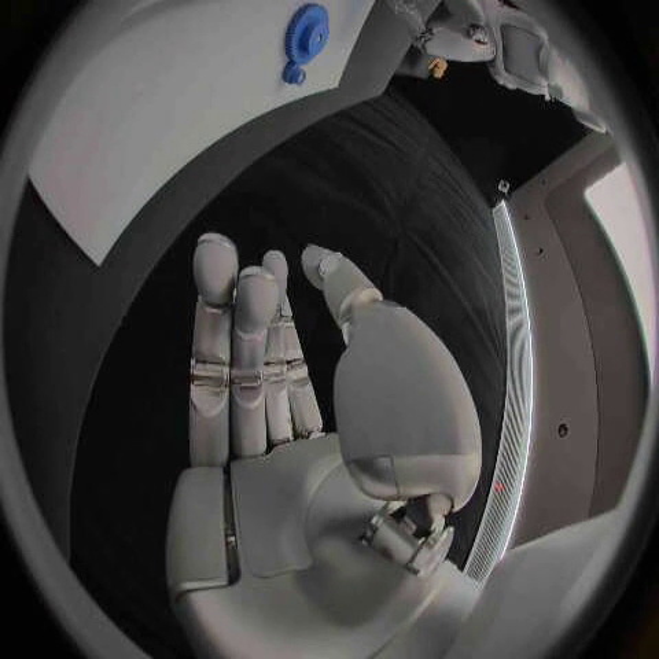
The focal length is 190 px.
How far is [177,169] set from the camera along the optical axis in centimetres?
10.3

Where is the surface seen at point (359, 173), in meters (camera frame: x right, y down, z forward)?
(0.184, -0.662, 0.841)

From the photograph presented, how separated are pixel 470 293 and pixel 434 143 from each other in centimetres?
125.3

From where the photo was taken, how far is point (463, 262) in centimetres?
109.7

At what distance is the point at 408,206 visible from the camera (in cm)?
94.3

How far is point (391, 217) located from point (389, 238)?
119mm

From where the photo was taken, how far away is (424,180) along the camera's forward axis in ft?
3.483

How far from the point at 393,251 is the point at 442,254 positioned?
0.446 meters

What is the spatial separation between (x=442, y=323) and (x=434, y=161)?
3.931 ft

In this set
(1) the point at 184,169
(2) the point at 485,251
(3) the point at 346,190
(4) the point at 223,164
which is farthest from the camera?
(2) the point at 485,251

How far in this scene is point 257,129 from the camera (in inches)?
6.28

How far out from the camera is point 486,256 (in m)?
1.305

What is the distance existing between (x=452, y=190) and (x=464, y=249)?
48.7 cm

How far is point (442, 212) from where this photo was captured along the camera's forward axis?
42.64 inches

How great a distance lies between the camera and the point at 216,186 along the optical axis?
6.60 inches

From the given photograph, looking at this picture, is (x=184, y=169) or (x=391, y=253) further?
(x=391, y=253)

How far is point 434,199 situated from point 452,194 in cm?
37.7

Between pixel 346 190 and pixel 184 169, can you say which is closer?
pixel 184 169

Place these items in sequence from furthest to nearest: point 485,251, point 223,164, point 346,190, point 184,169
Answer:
point 485,251
point 346,190
point 223,164
point 184,169

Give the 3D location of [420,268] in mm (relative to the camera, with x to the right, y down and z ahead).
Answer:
(526, -269, 912)

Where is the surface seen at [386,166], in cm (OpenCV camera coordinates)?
(37.9, -79.6, 92.8)

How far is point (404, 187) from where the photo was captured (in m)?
0.958
